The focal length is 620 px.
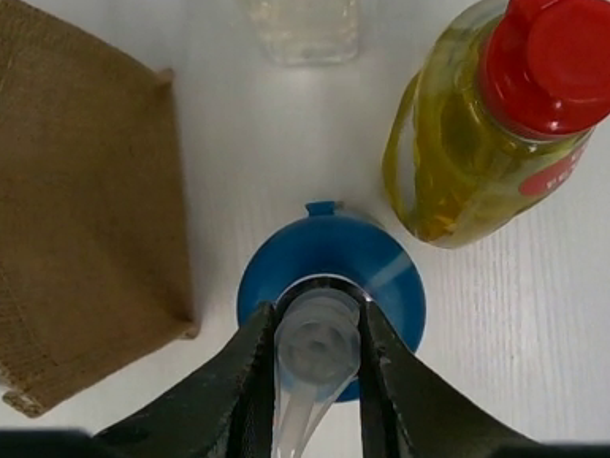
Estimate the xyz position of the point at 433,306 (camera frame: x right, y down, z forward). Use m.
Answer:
(0.067, 0.040, 0.320)

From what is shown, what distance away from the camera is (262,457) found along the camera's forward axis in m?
0.12

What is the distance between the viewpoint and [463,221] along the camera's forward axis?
191 millimetres

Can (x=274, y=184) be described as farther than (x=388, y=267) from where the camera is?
Yes

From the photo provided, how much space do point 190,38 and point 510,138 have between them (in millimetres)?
229

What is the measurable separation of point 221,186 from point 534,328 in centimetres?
17.9

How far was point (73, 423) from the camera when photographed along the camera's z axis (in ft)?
1.11

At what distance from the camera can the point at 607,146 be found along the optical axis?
0.31m

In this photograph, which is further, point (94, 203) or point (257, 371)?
point (94, 203)

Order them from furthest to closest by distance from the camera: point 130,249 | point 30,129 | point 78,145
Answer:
point 130,249, point 78,145, point 30,129

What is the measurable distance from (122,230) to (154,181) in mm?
38

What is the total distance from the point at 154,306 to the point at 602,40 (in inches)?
9.13

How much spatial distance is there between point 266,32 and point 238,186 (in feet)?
0.30

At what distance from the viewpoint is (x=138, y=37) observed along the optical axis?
0.33m

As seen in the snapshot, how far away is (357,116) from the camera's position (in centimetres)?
32.1

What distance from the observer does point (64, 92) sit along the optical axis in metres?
0.23

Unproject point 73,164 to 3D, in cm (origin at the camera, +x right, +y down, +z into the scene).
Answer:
(-9.2, -2.6, 25.0)

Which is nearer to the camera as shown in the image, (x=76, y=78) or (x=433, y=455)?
(x=433, y=455)

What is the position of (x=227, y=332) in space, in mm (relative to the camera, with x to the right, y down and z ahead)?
(-41, 54, 330)

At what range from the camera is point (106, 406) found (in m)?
0.34

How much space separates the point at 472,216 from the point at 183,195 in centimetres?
18.3

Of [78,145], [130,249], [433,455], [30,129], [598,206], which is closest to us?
[433,455]

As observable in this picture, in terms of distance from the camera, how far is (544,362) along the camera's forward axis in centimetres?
31.6
